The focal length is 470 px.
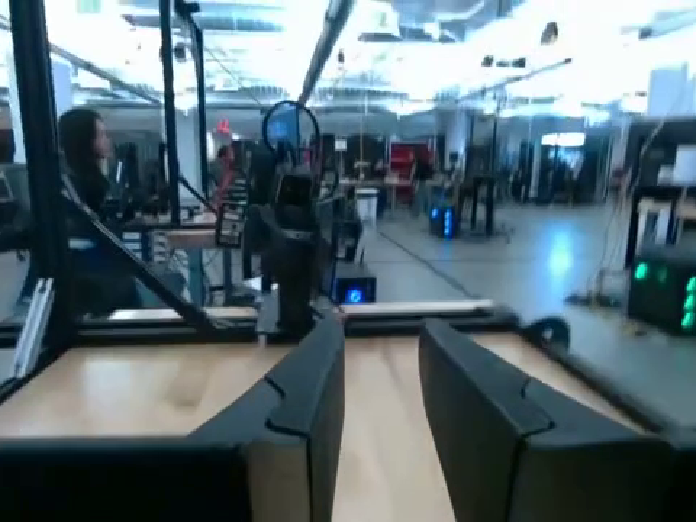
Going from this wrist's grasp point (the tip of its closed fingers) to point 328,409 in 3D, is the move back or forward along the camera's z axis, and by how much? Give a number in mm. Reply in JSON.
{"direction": "back", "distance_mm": 37}

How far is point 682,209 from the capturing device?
3.192 meters

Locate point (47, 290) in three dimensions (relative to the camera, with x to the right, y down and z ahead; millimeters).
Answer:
(-440, 43, 681)

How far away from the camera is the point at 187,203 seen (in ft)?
7.243

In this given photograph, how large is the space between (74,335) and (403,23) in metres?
5.291

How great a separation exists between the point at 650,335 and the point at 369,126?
3621mm

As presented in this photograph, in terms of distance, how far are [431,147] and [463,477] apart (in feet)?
19.069

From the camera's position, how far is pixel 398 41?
17.469 feet

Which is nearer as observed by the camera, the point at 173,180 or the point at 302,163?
the point at 302,163

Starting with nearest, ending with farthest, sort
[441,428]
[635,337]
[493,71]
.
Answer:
[441,428] < [635,337] < [493,71]

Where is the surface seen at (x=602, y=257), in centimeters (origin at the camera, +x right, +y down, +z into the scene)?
(257.3, -3.7, 477.0)

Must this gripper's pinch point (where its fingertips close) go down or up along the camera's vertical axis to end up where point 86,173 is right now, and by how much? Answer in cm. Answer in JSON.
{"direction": "up", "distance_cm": 37.9}

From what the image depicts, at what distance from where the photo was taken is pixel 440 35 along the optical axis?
5.293 metres

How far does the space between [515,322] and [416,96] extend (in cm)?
513.6

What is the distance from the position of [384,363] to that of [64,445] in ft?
2.130

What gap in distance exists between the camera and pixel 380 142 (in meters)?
5.594

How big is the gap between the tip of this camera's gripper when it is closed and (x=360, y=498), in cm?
33.8

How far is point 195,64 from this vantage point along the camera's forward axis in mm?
3032

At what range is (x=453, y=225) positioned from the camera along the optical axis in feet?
19.117

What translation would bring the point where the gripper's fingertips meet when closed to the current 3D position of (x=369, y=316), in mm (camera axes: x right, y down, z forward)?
(27, 79, 712)

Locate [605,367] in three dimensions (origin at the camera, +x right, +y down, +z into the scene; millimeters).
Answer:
(1473, 610, 2701)

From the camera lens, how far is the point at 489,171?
5.676m

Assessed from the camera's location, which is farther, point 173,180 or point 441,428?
point 173,180

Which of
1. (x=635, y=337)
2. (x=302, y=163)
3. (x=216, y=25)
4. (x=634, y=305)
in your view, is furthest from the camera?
(x=216, y=25)

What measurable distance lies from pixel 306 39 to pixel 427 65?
1.410 m

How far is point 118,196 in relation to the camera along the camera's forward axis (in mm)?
1982

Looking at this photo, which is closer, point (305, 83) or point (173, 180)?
point (173, 180)
